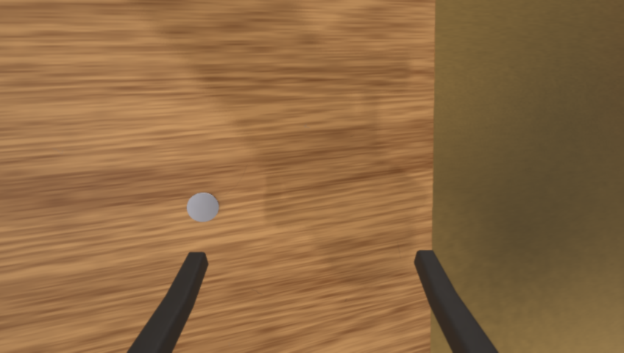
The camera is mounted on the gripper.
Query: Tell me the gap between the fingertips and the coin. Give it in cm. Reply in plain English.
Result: The gap is 13.7 cm.
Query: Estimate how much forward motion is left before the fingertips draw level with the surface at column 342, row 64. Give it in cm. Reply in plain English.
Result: Approximately 16.9 cm.
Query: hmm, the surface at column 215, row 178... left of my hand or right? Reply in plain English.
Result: I'm going with left.
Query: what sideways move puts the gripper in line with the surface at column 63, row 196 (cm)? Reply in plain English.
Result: Maybe 17.8 cm to the left.
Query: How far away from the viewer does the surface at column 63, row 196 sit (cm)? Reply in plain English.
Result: The surface at column 63, row 196 sits about 21.5 cm away.
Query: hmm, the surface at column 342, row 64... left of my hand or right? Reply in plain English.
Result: right
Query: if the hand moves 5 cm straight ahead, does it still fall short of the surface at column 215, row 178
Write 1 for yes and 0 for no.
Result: 1
